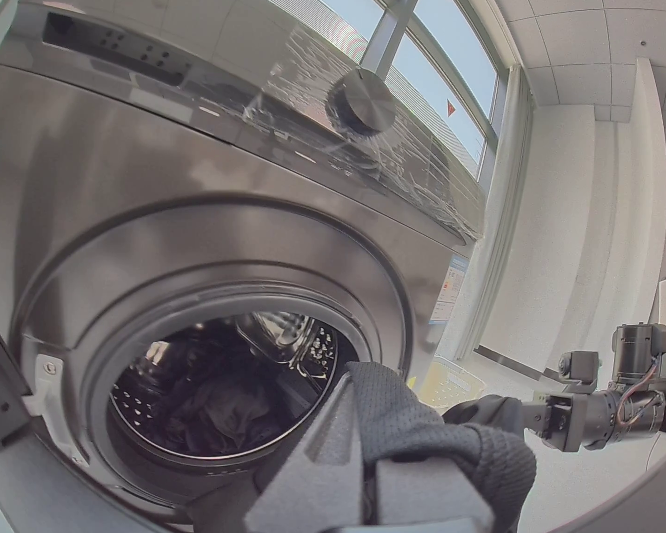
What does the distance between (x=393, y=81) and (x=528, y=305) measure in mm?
2149

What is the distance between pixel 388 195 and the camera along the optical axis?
0.224 m

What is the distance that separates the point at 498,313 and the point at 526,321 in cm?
27.7

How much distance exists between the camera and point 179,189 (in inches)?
5.40

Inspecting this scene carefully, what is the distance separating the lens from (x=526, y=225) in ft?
5.998

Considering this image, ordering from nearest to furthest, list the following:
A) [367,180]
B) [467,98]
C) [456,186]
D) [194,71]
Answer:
[194,71] < [367,180] < [456,186] < [467,98]

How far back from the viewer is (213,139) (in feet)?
0.448

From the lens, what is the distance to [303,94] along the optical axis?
14.9 centimetres

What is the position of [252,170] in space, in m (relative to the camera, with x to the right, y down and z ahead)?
(-0.057, -0.065, 0.157)

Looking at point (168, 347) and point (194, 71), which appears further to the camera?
point (168, 347)

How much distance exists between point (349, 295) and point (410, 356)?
0.164 meters

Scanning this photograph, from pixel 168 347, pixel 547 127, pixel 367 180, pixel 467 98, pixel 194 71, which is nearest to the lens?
pixel 194 71

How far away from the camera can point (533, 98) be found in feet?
5.423

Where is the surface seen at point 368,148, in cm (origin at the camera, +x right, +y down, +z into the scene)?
(2.9, -10.2, 19.0)

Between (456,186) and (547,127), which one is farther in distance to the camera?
(547,127)

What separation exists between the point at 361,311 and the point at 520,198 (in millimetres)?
2453

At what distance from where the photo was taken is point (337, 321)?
241mm

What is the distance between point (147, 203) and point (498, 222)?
6.786 feet

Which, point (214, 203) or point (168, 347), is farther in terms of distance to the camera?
point (168, 347)

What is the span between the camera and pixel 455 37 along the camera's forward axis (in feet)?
3.728

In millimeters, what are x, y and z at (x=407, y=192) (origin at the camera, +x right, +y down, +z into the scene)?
(77, -76, 234)

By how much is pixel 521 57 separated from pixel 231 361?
9.611 feet

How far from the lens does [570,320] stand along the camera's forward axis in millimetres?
1504
